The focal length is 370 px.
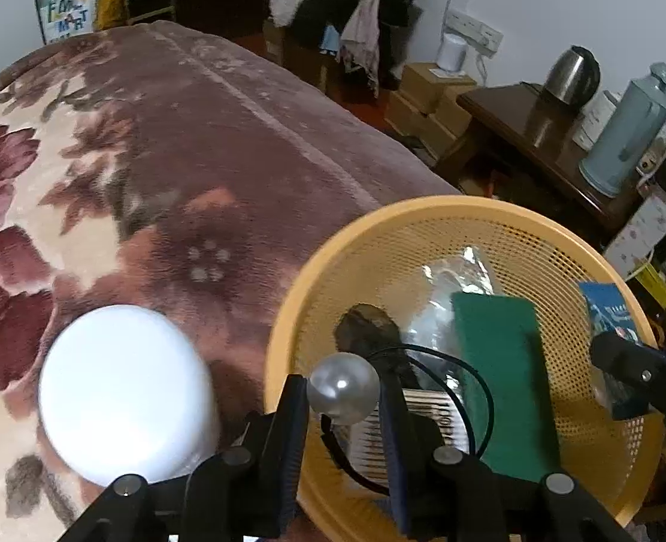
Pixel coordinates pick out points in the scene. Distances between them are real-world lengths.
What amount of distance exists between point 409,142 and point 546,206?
1.947 ft

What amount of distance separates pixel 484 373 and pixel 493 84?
1.435 m

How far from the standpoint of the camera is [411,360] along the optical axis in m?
0.238

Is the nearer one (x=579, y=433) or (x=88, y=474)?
(x=88, y=474)

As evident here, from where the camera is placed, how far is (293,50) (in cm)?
156.1

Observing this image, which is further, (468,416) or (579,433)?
(579,433)

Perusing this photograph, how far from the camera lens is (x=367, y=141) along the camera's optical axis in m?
0.501

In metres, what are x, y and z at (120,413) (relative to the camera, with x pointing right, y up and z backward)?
(-0.104, -0.067, -0.148)

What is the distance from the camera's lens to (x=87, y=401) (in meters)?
0.146

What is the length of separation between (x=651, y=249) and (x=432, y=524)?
34.12 inches

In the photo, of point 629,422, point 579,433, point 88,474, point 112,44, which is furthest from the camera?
point 112,44

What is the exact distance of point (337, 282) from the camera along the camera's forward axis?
10.14 inches

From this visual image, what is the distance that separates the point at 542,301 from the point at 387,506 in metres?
0.213

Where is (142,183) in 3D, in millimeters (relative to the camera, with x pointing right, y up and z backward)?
(-239, 112, -410)

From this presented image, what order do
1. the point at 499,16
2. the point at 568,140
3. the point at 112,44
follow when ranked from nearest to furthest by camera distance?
the point at 112,44 < the point at 568,140 < the point at 499,16

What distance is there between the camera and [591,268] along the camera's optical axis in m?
0.245

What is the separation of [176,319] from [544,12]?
1.447m

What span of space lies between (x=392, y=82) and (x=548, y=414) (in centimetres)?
160.8

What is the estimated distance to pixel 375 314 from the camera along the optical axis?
260 millimetres

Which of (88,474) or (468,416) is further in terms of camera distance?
(468,416)

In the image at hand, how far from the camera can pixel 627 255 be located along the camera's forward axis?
2.126 feet

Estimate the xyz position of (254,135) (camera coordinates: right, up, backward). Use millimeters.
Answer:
(-105, 182, -464)

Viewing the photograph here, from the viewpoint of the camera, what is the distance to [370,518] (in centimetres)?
17.8
